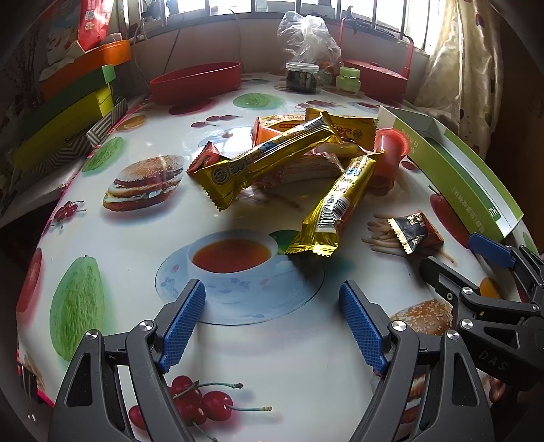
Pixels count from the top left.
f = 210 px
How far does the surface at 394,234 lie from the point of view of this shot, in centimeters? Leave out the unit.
14.7
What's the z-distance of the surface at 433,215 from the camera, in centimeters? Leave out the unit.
16.0
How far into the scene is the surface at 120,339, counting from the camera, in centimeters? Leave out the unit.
6.1
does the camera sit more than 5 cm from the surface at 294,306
Yes
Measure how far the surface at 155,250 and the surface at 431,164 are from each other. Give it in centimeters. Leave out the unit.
28.9
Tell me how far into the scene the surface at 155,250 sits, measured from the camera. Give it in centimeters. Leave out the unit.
13.7
